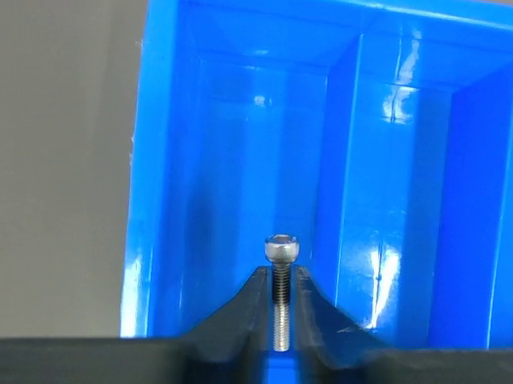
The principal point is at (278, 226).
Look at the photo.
What translation, in cm, carries the fingertip point onto the screw? Express it along the camera axes: x right, y up, z backward.
=> (0.0, 1.2, 1.5)
